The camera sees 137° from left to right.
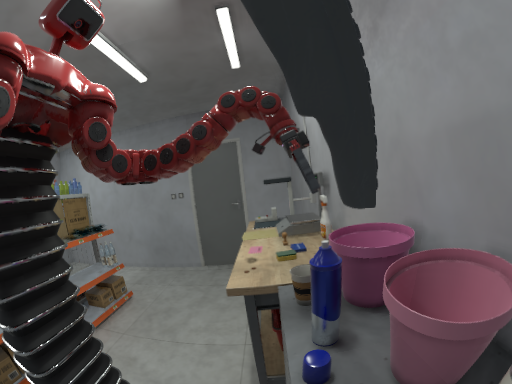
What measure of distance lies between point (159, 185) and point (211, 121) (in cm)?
324.2

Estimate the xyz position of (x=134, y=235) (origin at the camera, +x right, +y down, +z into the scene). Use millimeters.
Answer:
(-2237, 801, 3447)

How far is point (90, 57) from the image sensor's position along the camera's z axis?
1231 mm

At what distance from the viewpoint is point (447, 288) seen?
0.964 ft

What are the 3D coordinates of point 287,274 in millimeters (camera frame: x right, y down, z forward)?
(130, 340, 830)

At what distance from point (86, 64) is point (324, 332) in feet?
8.099

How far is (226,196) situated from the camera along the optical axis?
3363 millimetres

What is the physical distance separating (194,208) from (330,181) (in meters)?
2.501

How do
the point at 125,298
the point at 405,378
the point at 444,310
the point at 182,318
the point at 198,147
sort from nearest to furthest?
the point at 405,378 → the point at 444,310 → the point at 198,147 → the point at 182,318 → the point at 125,298

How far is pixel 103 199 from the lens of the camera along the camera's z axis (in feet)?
11.302

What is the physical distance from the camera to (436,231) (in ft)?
1.427

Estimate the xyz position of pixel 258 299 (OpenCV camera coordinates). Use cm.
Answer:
(1.0, 44.8, 81.5)

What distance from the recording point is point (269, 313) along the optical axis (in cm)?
152.6

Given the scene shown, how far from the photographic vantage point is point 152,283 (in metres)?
2.742

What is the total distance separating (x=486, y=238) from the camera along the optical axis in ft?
0.835

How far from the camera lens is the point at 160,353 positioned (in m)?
1.288

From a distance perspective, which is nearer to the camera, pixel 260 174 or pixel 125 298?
pixel 125 298

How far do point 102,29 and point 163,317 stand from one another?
8.920 ft

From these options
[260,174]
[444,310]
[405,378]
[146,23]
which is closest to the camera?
[405,378]

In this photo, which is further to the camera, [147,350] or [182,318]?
[182,318]

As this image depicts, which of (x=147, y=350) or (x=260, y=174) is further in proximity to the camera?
(x=260, y=174)

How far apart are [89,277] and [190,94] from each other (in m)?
2.596

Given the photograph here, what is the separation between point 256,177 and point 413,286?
3048 mm
